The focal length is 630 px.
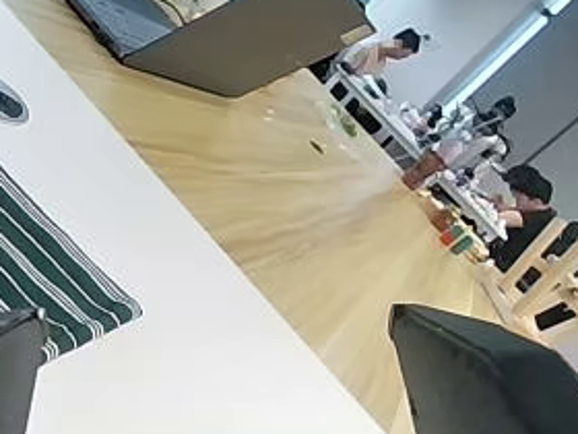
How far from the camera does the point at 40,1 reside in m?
0.63

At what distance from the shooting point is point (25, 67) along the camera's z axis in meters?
0.47

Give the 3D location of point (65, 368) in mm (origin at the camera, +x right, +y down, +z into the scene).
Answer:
(-102, 69, 270)

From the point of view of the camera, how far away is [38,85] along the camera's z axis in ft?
1.51

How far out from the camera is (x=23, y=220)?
318mm

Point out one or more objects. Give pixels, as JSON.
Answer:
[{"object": "wooden table", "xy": [277, 180]}, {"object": "laptop", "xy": [197, 17]}]

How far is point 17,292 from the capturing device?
0.895ft

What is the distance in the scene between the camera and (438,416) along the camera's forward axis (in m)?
0.09

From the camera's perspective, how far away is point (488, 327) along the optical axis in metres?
0.09

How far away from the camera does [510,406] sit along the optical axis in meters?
0.07
